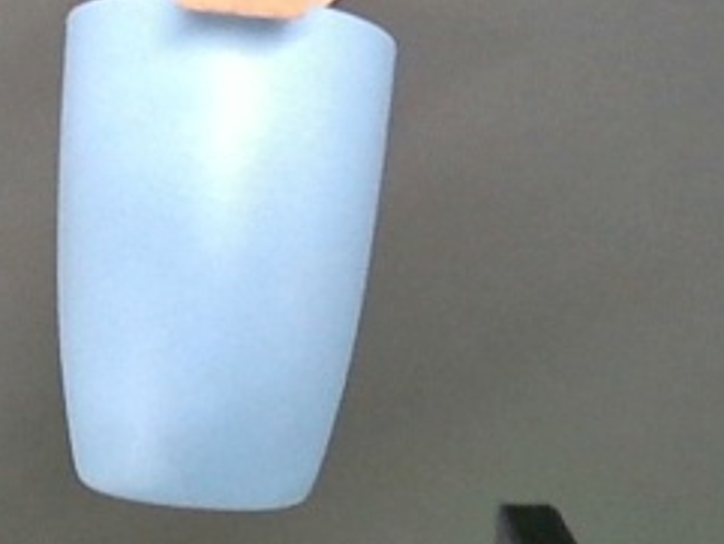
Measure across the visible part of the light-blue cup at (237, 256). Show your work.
Physical size: about 7.0 cm
Opposite edges: (57, 240), (365, 268)
Size in the image = sqrt((365 - 57)^2 + (268 - 240)^2) = 309 px
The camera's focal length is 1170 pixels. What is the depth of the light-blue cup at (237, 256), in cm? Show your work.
Depth = focal length * physical size / size in the image = 1170 * 7.0 / 309 = 26.5 cm
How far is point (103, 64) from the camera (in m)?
0.255
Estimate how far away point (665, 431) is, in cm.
62.6
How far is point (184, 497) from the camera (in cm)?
24.3
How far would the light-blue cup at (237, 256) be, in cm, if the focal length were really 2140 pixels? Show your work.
Depth = focal length * physical size / size in the image = 2140 * 7.0 / 309 = 48.5 cm
